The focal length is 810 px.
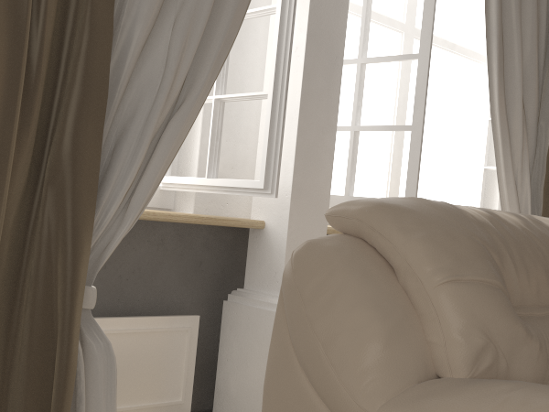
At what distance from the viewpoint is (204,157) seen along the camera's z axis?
120 inches

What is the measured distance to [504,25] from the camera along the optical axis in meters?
3.11

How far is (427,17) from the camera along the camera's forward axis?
301cm

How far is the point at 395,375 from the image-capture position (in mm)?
1553

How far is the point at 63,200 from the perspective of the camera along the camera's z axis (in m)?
1.81

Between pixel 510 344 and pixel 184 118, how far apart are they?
3.21 ft

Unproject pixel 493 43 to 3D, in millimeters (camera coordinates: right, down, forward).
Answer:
(829, -615, 3030)

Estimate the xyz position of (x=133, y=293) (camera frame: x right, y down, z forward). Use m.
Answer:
(-0.49, 0.30, 2.86)

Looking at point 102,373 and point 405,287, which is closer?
point 405,287

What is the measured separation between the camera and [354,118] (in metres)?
3.24

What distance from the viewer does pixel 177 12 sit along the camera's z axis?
6.82ft

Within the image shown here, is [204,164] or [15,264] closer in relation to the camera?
[15,264]

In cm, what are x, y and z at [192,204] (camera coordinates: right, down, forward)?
(-30, 0, 303)

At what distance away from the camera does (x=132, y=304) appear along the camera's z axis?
287cm

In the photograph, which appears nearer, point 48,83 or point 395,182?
point 48,83

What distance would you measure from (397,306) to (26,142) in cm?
86

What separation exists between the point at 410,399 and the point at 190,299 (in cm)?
164

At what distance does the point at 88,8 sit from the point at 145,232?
1196 millimetres

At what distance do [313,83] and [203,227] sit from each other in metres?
0.67

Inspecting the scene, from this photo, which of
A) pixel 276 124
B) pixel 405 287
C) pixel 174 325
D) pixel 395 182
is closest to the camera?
pixel 405 287

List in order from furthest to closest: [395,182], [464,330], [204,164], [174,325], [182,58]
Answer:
[395,182], [204,164], [174,325], [182,58], [464,330]

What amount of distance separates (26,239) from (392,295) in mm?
827

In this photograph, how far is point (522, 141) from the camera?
3.17 m
